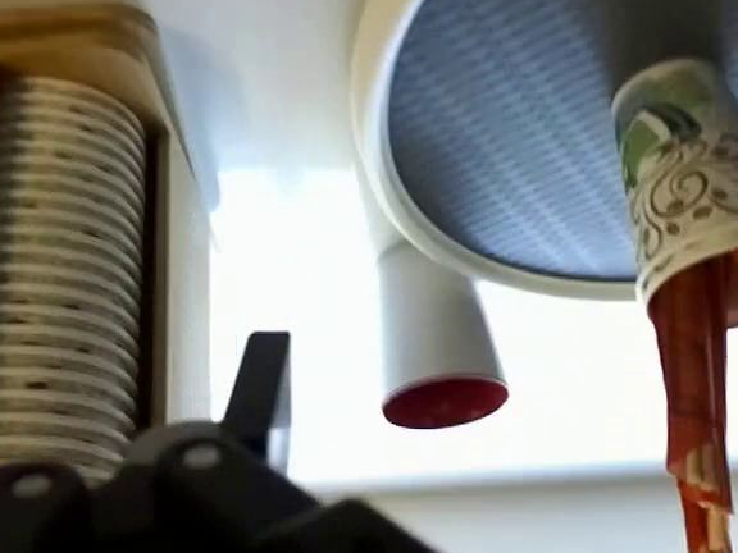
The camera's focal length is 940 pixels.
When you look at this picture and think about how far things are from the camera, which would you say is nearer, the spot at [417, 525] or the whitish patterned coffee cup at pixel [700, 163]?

whitish patterned coffee cup at pixel [700, 163]

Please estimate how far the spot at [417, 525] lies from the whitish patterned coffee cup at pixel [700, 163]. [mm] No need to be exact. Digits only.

737

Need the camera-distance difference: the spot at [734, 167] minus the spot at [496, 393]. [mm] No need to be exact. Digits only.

-182

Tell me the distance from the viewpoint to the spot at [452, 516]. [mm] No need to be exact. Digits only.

1087

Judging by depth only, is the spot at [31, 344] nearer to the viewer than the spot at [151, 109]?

Yes

